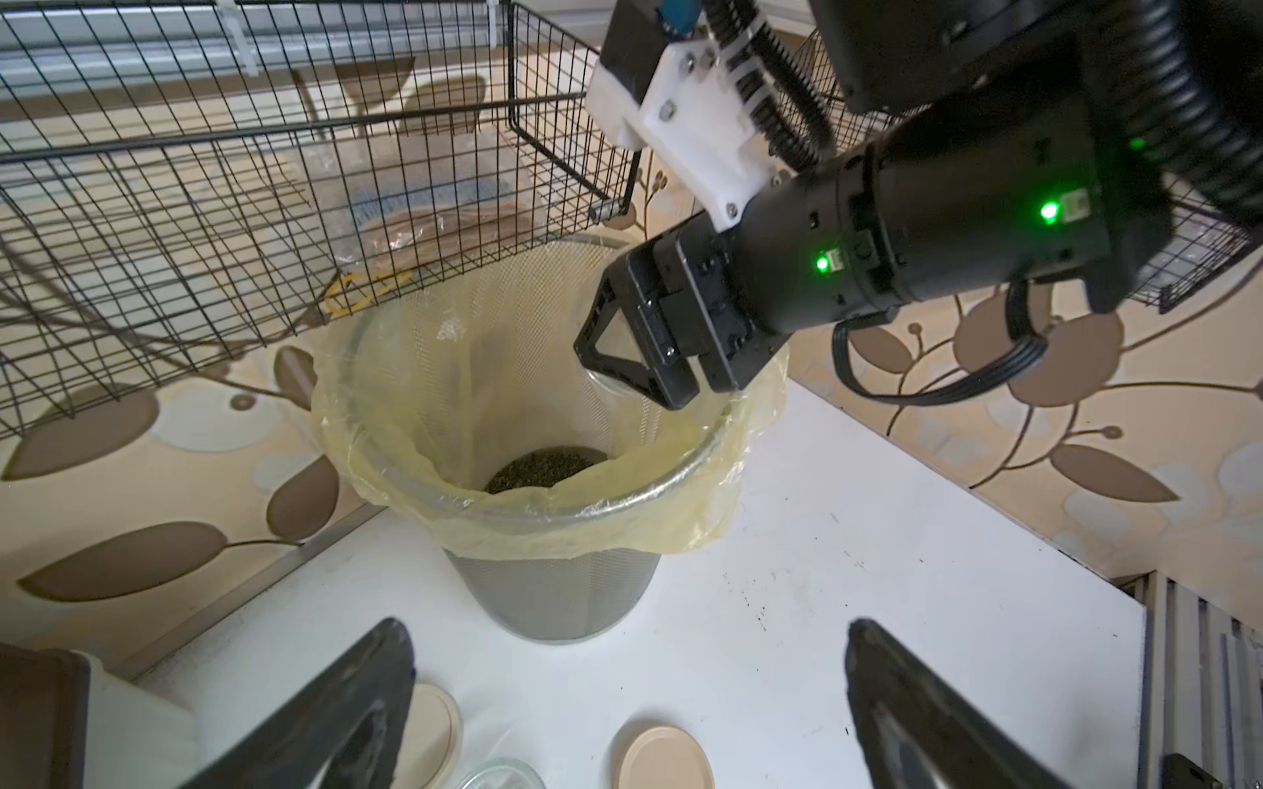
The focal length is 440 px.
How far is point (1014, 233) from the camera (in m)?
0.127
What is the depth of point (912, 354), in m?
0.626
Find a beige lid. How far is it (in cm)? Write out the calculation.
Location: (664, 760)
Endpoints: (623, 757), (706, 757)
Size in the image = 706 − 623 = 83 px
True size ≈ 7.2 cm
Distance from the camera = focal length × true size / size in the image = 440 × 7.2 / 83 = 38.2 cm
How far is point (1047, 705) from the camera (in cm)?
43.4
